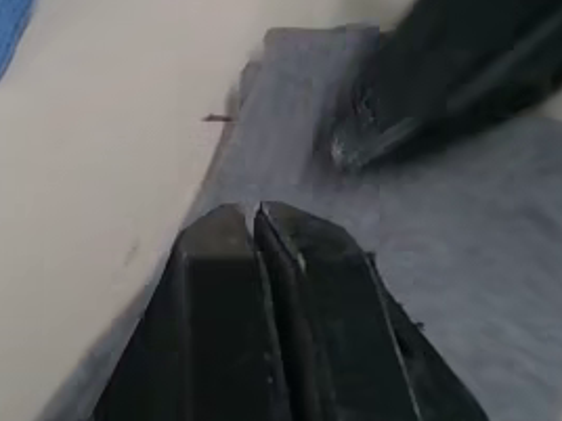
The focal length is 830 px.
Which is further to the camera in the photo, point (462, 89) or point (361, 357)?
point (462, 89)

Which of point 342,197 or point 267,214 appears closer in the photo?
point 267,214

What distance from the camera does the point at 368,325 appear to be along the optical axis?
73 mm

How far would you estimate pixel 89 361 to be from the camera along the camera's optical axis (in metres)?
0.163

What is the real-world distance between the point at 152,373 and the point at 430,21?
12.9cm

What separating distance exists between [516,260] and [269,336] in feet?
0.448

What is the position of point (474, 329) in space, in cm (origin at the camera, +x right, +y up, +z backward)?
(3.9, -2.4, -17.7)

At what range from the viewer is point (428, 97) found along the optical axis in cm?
16.9

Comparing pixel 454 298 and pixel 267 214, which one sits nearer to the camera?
pixel 267 214

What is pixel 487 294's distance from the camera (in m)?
0.186

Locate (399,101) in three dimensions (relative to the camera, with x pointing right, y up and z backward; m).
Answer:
(0.024, 0.023, -0.174)

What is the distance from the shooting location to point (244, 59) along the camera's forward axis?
9.05 inches

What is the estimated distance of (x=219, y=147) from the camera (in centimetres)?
20.5

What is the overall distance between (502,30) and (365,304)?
0.108 meters

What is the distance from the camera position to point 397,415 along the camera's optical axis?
6.5 cm

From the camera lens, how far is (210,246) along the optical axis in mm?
81

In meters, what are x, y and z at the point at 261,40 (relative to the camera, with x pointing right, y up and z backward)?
(-0.006, 0.049, -0.237)

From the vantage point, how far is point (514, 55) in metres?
0.164

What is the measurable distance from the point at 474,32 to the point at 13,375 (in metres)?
0.114

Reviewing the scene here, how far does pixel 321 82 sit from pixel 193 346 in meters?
0.152

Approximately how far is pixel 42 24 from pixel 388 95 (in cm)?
10.5
